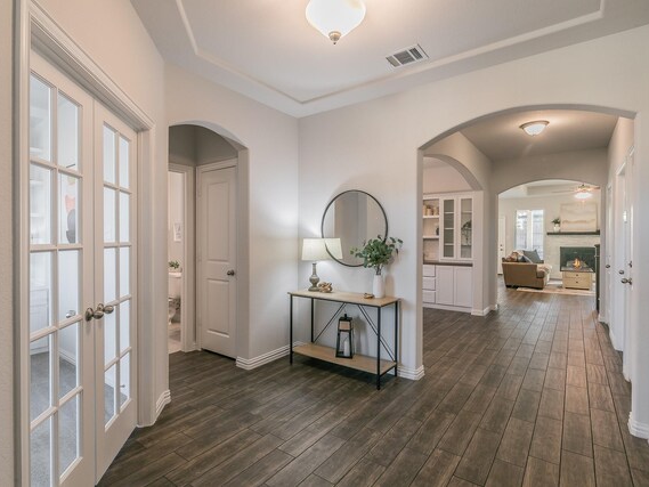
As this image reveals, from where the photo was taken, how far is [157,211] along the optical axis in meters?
2.44

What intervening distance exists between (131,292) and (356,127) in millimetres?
2600

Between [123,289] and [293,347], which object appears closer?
[123,289]

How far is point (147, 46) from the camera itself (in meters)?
2.29

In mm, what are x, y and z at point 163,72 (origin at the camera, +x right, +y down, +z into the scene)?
(-1214, -1290, 2629)

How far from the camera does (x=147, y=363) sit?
2.35 metres

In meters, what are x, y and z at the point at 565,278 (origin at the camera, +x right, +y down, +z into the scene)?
(6.20, 0.91, 9.37)

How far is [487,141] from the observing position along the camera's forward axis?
17.8ft

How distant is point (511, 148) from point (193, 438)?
234 inches

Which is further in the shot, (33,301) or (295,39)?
(295,39)

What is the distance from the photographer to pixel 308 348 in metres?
3.73

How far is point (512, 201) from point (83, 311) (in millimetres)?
12983

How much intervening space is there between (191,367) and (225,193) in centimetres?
184

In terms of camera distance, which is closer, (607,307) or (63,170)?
(63,170)

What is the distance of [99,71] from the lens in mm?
1643

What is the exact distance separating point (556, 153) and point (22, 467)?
7.35 m

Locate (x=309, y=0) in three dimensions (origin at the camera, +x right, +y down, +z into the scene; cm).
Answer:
(-9, -144, 210)

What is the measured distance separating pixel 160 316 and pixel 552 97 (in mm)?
3288

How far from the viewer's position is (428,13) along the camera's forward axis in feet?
7.37

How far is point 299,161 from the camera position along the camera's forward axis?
13.3 ft

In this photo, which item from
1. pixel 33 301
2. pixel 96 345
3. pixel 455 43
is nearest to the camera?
pixel 33 301

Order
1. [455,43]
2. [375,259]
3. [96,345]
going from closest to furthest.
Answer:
[96,345]
[455,43]
[375,259]

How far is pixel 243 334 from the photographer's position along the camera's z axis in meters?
3.55
